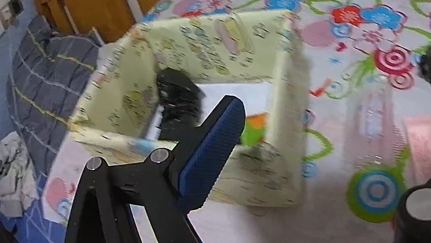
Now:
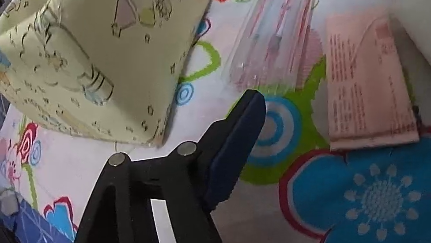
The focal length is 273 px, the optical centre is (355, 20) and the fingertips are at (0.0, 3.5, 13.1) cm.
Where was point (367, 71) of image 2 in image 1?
out of view
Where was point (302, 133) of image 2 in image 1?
[400, 192]
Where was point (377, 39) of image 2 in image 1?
out of view
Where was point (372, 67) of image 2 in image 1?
out of view
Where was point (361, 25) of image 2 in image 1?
[427, 126]
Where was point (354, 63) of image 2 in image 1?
[428, 151]
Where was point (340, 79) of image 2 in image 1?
[421, 161]
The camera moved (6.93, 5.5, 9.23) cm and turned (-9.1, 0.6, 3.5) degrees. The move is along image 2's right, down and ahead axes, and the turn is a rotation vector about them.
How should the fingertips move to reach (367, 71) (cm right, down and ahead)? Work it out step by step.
Match in image 1: out of view, so can't triangulate
Depth by eye ≈ 13.6 cm
Right of the camera = (x - centre x) * depth / focal length = (367 - 355) * 13.6 / 273 = 0.6 cm
Down from the camera = (y - centre y) * depth / focal length = (71 - 20) * 13.6 / 273 = 2.5 cm
From the fingertips = (right, down, depth) - fingertips = (0.6, 2.5, 13.6) - (0.0, 3.5, 13.1) = (0.6, -1.0, 0.5) cm
If I closed now, would that point be between the fingertips? maybe
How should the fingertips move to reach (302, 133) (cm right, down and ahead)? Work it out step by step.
Match in image 1: (400, 192)
Lens distortion: too large to triangulate
Depth by eye ≈ 12.1 cm
Right of the camera ≈ -2.5 cm
Down from the camera ≈ 5.4 cm
From the fingertips = (right, down, depth) - fingertips = (-2.5, 5.4, 12.1) - (0.0, 3.5, 13.1) = (-2.5, 1.9, -1.0) cm
If I closed now, would that point be between the fingertips? maybe
